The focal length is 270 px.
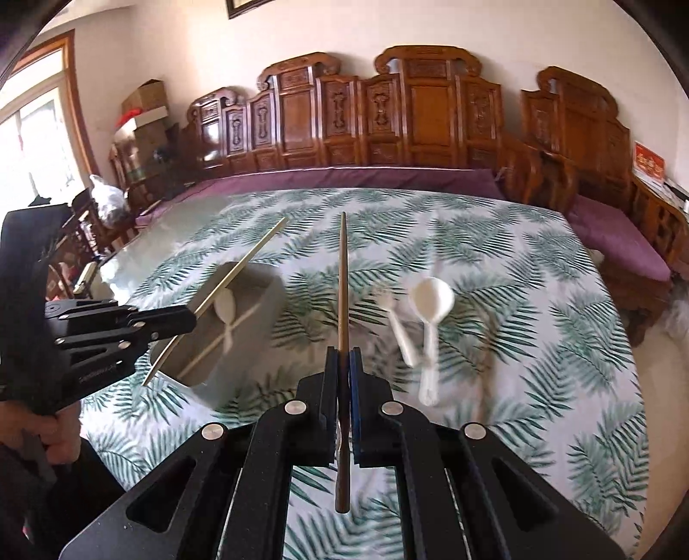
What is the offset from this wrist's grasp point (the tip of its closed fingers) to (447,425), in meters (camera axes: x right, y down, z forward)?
(0.101, 0.096, 0.093)

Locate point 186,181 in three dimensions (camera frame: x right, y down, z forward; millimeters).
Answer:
(-1185, -831, 1631)

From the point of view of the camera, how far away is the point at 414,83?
0.93m

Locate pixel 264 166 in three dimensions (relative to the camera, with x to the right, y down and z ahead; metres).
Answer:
(-0.473, -0.744, 1.415)

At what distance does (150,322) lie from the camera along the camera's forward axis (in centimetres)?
14.6

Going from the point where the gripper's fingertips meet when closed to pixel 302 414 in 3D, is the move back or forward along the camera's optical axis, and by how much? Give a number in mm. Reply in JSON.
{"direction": "back", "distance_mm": 53}

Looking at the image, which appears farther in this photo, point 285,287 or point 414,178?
point 414,178

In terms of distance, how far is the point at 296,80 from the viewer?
108.3 centimetres

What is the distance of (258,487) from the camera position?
0.05 meters

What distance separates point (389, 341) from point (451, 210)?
1.229 feet

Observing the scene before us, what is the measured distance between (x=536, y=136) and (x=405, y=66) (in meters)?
0.70

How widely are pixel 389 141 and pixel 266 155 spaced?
72.6 cm

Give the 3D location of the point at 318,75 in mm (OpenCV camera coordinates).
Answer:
(-129, -1120, 1041)

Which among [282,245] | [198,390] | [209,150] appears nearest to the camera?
[198,390]

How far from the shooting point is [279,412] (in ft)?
0.25

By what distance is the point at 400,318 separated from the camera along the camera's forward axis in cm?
33.5

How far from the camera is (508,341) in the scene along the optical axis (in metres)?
0.28

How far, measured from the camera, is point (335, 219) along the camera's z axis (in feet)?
1.83

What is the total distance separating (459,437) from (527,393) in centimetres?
24.1

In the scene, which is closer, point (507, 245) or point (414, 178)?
point (507, 245)

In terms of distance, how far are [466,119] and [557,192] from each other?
22.92 inches

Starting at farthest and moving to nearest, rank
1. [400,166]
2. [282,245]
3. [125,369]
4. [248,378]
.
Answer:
[400,166]
[282,245]
[248,378]
[125,369]

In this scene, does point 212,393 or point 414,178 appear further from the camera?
point 414,178

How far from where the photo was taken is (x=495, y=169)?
0.98m

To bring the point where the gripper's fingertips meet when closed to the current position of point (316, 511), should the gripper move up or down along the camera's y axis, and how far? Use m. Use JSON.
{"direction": "down", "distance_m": 0.161}

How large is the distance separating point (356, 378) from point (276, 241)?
18.49 inches

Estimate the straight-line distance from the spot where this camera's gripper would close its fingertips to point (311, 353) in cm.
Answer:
19.1
